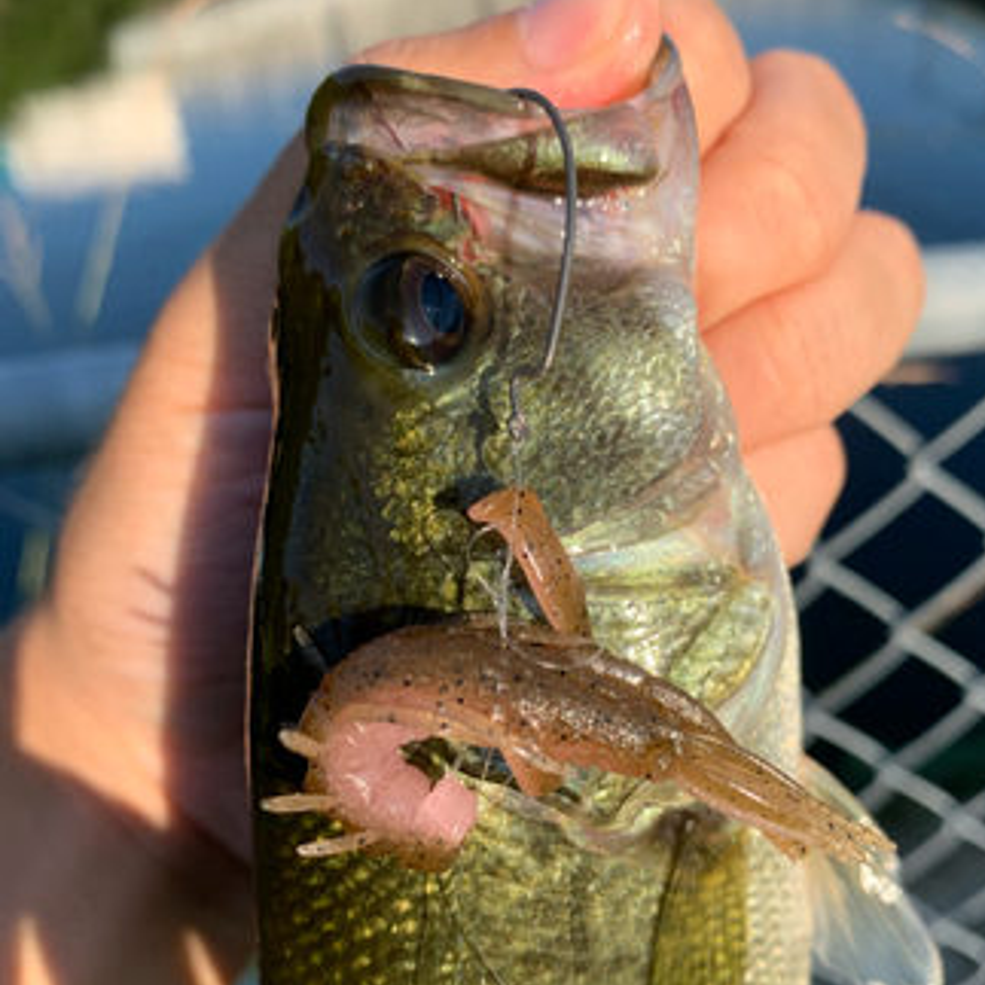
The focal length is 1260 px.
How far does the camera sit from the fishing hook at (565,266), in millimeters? Its depth is about 139 mm.
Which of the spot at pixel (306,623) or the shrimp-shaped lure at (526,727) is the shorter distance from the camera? Should be the shrimp-shaped lure at (526,727).
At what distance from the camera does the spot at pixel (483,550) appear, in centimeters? It's roughly 14.4 cm from the lens.
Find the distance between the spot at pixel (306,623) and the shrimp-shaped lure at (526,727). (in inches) The distance is about 1.6 in.
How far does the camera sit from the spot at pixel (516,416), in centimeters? Close to 14.2 cm.
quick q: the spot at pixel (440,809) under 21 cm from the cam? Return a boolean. true
